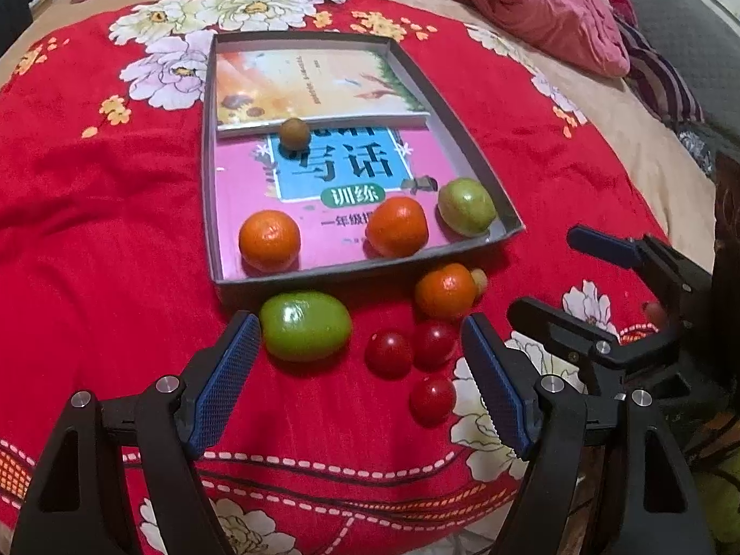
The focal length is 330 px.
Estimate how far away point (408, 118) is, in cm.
31.3
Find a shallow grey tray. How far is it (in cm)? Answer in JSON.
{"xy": [467, 160], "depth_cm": 29.4}
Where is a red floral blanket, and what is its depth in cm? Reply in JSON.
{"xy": [85, 143], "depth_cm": 20.3}
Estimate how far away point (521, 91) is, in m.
0.417
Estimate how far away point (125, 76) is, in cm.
25.9
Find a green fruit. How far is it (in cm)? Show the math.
Position in the image: (306, 325)
Edge pixels: (301, 291), (311, 361)
Apparent size = √((311 - 301)² + (361 - 291)²) = 71 px
Real size ≈ 3.9 cm
Depth = focal length × real size / apparent size = 330 × 3.9 / 71 = 18.1 cm
